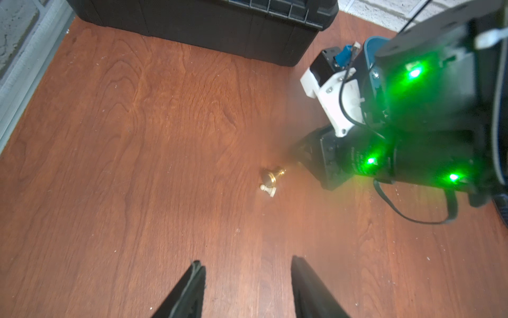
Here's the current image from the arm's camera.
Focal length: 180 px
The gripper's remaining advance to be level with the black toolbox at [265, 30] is 296 millimeters.
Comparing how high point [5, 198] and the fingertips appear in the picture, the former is higher.
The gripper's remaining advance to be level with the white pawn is 170 millimeters.
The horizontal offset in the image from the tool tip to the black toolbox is 24 millimeters right.
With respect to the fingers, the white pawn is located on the right.
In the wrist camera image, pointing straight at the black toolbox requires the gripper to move up.
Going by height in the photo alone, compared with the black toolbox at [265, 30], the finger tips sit lower.
